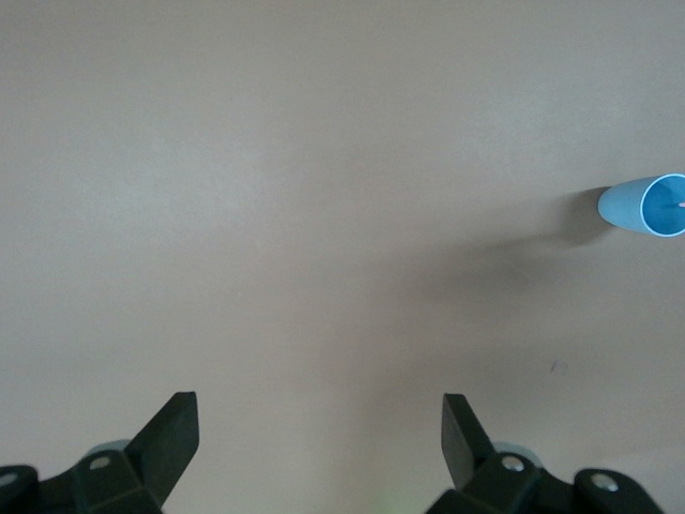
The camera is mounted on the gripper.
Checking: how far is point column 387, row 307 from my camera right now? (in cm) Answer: around 62.3 centimetres
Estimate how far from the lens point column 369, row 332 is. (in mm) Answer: around 628 millimetres
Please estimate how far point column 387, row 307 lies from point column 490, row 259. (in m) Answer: around 0.169 metres
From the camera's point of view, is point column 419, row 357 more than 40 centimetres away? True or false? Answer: true
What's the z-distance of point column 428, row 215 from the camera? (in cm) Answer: around 60.5 centimetres
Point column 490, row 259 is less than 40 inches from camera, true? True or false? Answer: true
